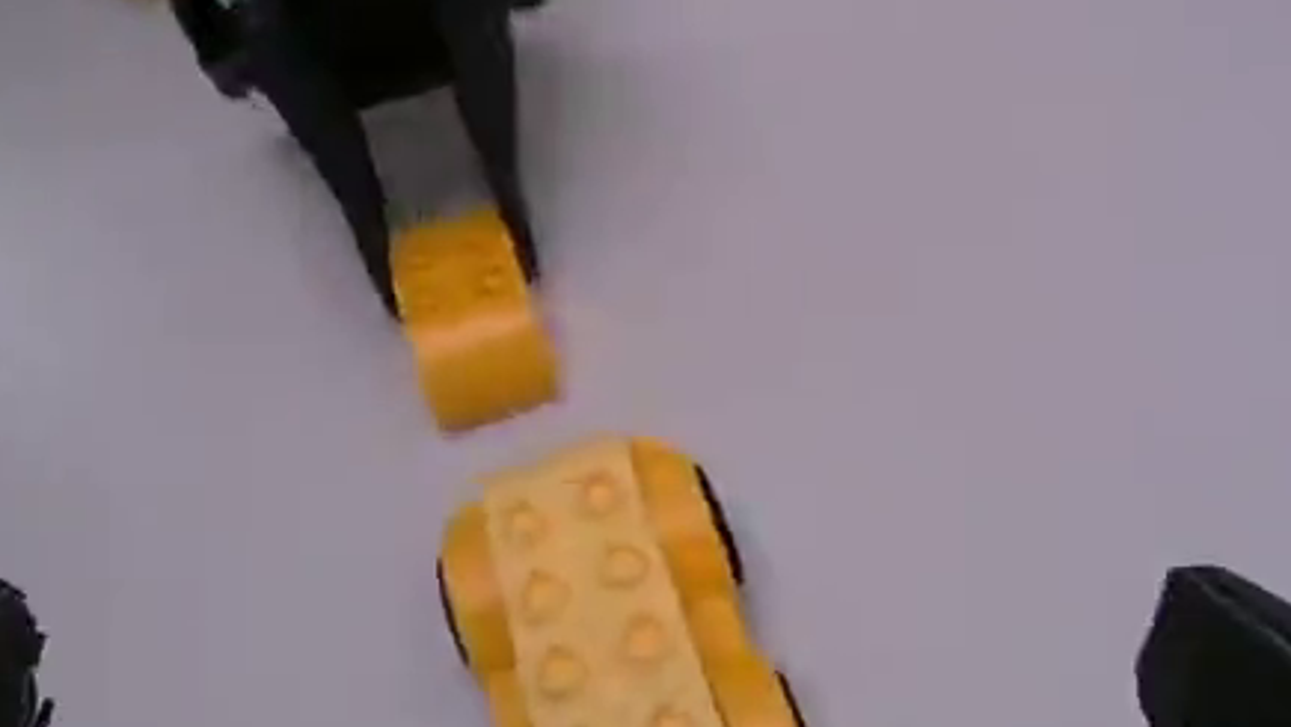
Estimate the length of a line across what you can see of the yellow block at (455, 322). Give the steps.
True size ≈ 3.2 cm
Opposite edges: (409, 338), (533, 297)
Size in the image = √((533 - 409)² + (338 - 297)²) = 131 px
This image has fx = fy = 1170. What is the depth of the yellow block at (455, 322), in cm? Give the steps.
Depth = focal length × true size / size in the image = 1170 × 3.2 / 131 = 28.6 cm
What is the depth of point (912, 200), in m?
0.317
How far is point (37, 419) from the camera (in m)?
0.330
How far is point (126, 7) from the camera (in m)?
0.472
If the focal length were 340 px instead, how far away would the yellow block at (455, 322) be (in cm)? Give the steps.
Depth = focal length × true size / size in the image = 340 × 3.2 / 131 = 8.3 cm
